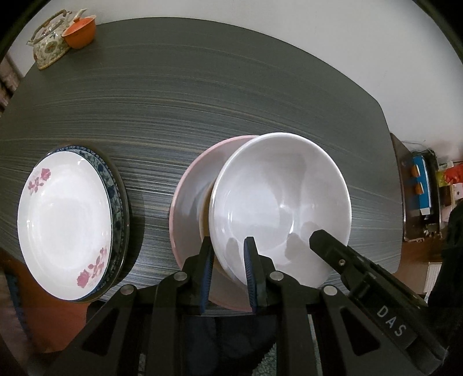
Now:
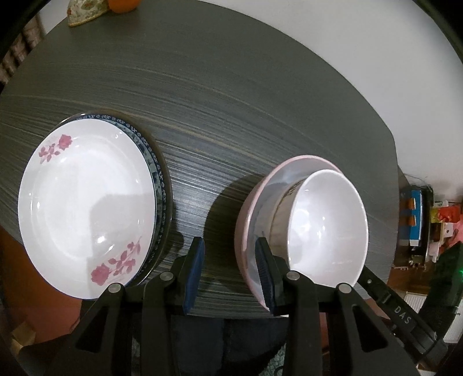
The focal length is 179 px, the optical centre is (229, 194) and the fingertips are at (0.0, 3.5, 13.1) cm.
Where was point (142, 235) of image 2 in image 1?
[106, 241]
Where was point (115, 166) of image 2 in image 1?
[83, 187]
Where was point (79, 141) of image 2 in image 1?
[56, 171]
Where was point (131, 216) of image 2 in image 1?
[98, 227]
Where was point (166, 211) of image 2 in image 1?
[124, 218]
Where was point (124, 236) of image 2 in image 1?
[96, 244]
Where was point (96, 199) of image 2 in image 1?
[74, 217]
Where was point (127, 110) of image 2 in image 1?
[93, 137]
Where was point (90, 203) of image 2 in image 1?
[69, 221]
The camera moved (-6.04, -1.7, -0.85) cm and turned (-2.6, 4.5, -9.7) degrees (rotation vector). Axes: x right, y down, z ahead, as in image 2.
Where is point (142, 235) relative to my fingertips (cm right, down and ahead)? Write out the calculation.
Match in image 1: (106, 241)
Lens distortion: too large to triangulate
Depth by eye: about 15.4 cm
Right of the camera: about -8.3 cm
Down from the camera: about 3.9 cm
From the fingertips = (right, down, depth) - fingertips = (-8.3, 3.9, 15.4) - (0.0, 3.5, 13.1) = (-8.3, 0.4, 2.3) cm
If I closed now, would that point be between the fingertips? no
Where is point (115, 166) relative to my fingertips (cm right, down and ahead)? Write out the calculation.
Match in image 1: (83, 187)
Lens distortion: too large to triangulate
Depth by eye: about 14.8 cm
Right of the camera: about -11.1 cm
Down from the camera: about -2.8 cm
From the fingertips = (right, down, depth) - fingertips = (-11.1, -2.8, 14.8) - (0.0, 3.5, 13.1) = (-11.1, -6.3, 1.7) cm
If I closed now, would that point be between the fingertips? no
